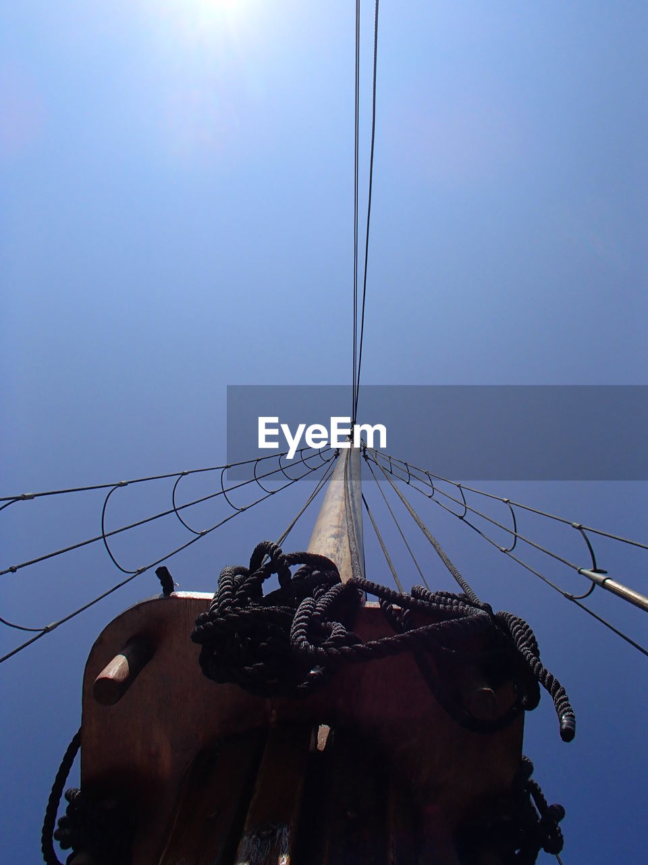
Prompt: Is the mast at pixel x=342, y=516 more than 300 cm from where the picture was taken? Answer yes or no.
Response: no

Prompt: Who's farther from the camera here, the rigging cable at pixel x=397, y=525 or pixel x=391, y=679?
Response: the rigging cable at pixel x=397, y=525

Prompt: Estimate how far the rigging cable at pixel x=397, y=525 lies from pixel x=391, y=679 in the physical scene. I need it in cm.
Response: 239.0 cm

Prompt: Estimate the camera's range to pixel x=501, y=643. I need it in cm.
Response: 109.8 cm

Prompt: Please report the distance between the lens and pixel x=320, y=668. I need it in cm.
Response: 101.6 cm

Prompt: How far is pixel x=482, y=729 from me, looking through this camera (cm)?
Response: 103.7 cm

